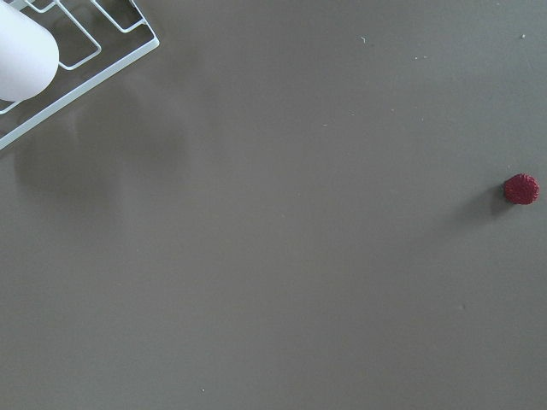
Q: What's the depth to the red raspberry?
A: That's 15.6in.
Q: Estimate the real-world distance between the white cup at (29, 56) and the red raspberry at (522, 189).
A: roughly 18.4in
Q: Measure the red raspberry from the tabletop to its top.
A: It's 1.0in tall.
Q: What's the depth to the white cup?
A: Approximately 12.9in.
